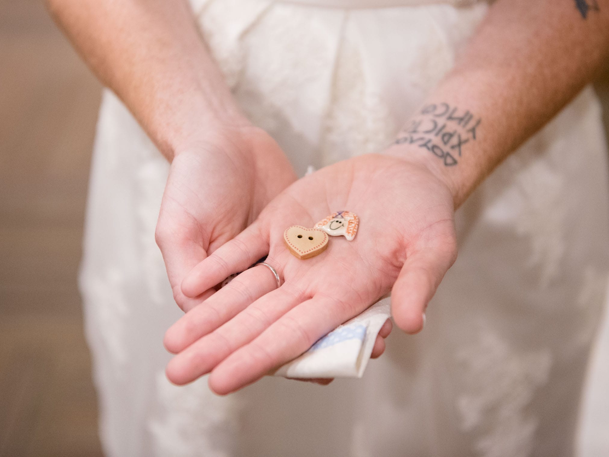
The depth at the folded white fabric at x=341, y=347 is 16.6 inches.
